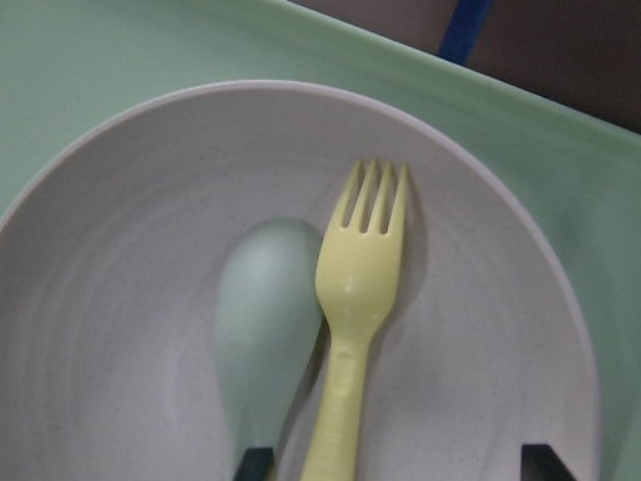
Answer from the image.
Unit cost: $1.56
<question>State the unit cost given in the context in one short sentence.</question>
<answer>The unit cost is $1.56.</answer>
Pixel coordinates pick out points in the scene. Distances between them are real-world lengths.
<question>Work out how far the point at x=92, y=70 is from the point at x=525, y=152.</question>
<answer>The distance is about 15.5 cm.</answer>
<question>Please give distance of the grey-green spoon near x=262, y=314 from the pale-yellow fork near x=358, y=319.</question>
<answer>Roughly 3.0 cm in a straight line.</answer>
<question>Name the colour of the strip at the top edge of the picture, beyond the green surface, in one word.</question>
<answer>Blue</answer>
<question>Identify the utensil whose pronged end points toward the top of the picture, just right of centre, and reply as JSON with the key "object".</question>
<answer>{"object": "fork"}</answer>
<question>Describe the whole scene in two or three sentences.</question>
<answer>A pale yellow fork and a grey-green spoon lie side by side in a round, light grey dish. The dish rests on a light green surface with a raised edge, and a darker area with a blue strip is visible beyond it. Two dark gripper tips show at the bottom of the picture.</answer>
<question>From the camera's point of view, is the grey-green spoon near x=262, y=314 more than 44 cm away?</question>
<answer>no</answer>
